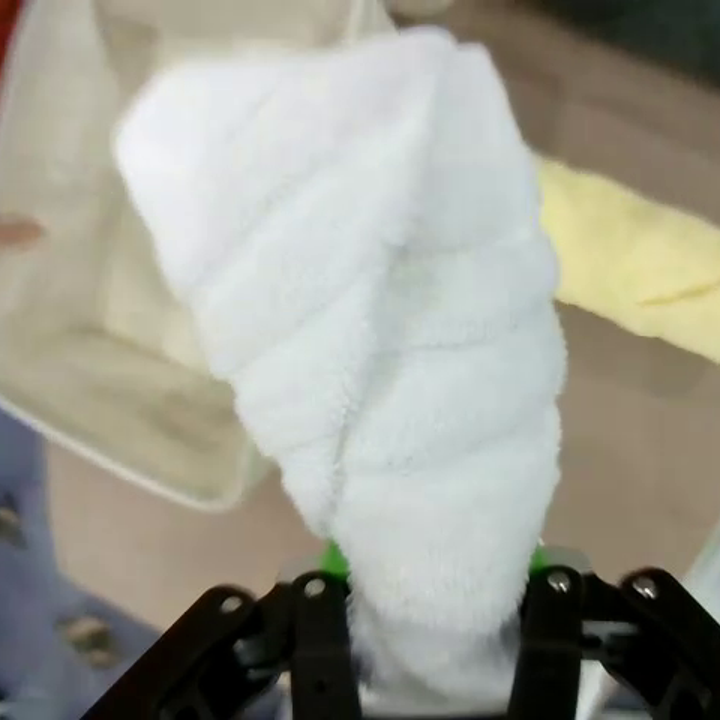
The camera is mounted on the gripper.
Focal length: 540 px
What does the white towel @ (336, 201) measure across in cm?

6.1 centimeters

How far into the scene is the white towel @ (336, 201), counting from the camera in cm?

7.8 centimeters

